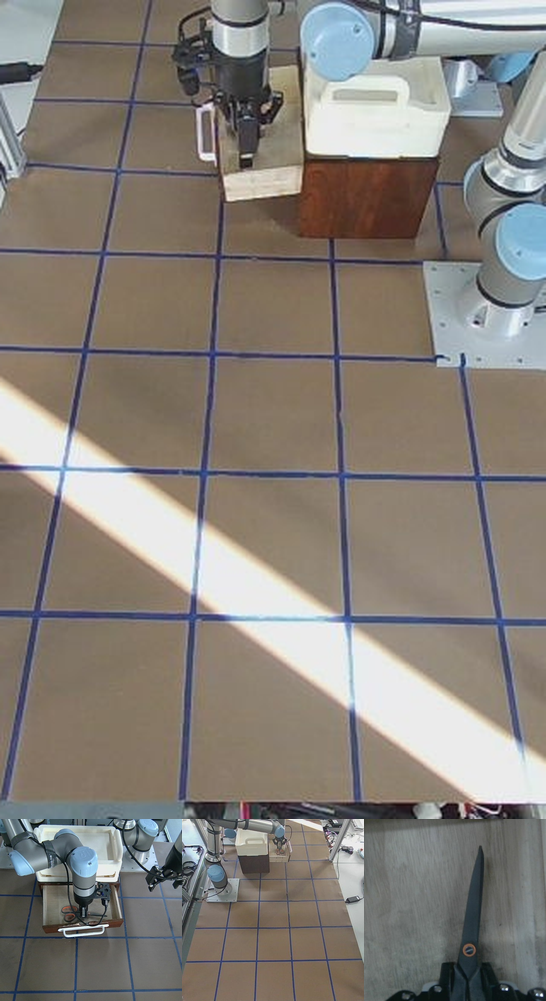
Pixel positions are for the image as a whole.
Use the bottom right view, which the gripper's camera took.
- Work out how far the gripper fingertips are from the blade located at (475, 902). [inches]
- About 2.7 in
